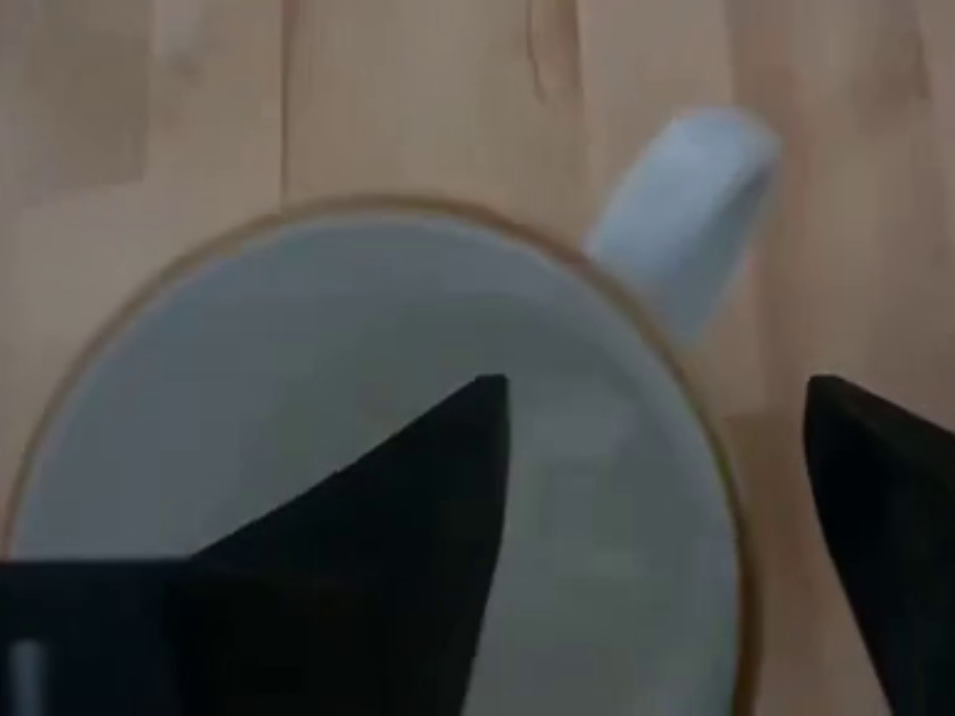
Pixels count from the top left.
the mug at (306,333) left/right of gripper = Left
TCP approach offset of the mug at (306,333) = 7 mm
